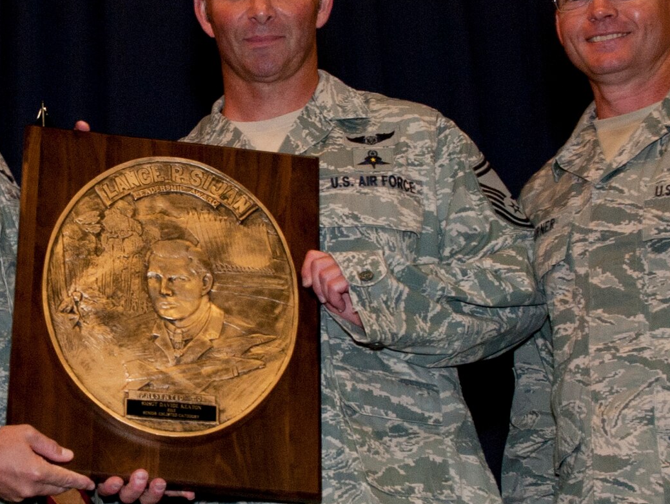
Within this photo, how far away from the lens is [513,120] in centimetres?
393

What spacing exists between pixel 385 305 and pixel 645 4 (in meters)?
0.94

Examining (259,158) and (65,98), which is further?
(65,98)

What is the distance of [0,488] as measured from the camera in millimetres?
1857

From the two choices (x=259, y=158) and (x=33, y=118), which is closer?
(x=259, y=158)

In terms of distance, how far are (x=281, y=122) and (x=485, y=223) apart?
47 centimetres

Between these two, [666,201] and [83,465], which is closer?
[83,465]

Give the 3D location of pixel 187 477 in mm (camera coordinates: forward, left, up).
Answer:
(1938, 231, -356)

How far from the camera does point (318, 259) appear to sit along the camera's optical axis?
83.3 inches

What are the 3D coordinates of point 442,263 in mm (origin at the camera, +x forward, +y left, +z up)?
(2310, -200, -21)

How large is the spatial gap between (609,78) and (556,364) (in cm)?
62

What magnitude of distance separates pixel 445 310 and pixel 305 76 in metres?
0.63

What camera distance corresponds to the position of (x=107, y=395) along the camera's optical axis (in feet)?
6.41

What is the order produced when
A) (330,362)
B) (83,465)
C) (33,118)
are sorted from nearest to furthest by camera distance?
(83,465)
(330,362)
(33,118)

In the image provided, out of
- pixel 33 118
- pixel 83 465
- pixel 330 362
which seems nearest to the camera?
pixel 83 465

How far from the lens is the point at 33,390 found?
1.93 m

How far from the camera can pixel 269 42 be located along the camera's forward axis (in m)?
2.44

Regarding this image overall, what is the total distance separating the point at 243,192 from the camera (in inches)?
85.7

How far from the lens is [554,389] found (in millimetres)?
2403

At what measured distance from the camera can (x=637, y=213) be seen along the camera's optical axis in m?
2.39

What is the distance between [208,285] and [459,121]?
6.38ft

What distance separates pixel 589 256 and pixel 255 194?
2.20ft

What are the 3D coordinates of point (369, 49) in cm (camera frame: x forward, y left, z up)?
(385, -10, 62)
